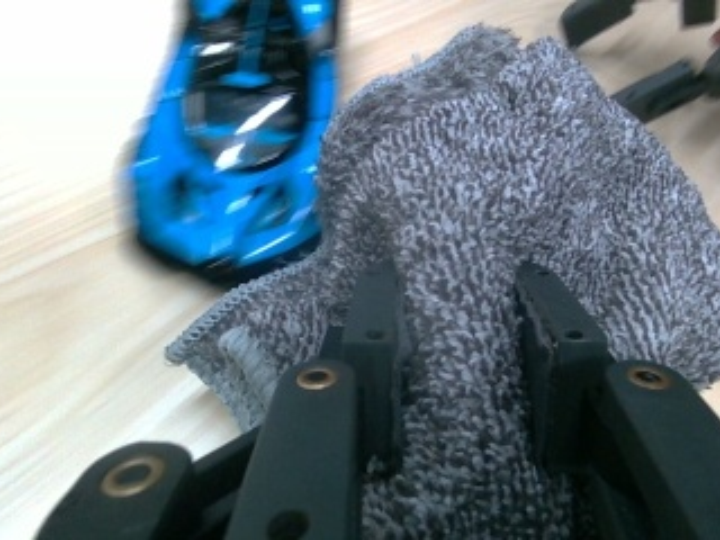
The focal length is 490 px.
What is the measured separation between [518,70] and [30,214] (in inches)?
6.46

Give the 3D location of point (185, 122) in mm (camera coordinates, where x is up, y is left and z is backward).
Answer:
(50, 58, -170)

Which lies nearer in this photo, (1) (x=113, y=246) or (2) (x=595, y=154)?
(2) (x=595, y=154)

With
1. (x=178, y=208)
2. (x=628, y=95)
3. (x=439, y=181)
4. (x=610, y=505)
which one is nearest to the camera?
(x=610, y=505)

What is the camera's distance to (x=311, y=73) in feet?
0.630

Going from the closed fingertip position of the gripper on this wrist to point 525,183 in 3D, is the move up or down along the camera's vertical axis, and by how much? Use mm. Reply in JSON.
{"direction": "up", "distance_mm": 24}

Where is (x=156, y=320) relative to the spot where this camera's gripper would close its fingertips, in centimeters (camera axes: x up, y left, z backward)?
(-0.9, 8.5, -5.0)

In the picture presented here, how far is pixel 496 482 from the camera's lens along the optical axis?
71mm

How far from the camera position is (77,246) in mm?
172

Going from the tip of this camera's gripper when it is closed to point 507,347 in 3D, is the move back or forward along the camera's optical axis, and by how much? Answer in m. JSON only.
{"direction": "back", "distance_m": 0.033}

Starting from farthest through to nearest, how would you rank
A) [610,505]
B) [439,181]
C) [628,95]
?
1. [628,95]
2. [439,181]
3. [610,505]

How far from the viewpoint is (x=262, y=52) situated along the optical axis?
19.2cm

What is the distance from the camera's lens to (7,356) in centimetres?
15.1

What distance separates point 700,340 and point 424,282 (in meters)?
0.059

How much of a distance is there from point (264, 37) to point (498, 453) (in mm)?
182

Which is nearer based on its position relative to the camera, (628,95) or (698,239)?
(698,239)

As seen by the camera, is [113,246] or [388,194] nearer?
[388,194]

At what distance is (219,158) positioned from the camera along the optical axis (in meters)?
0.167

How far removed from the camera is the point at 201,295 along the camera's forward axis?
169mm

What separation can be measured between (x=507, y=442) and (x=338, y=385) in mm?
28

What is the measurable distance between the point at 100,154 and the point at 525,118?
161mm

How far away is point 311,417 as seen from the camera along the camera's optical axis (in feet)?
0.203

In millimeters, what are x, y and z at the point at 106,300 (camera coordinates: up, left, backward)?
(-10, 80, -164)

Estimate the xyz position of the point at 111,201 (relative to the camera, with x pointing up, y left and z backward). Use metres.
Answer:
(0.024, 0.088, -0.182)

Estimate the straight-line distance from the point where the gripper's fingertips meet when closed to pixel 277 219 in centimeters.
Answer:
7.5

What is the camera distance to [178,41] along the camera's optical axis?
19.1 centimetres

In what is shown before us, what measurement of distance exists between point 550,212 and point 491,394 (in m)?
0.040
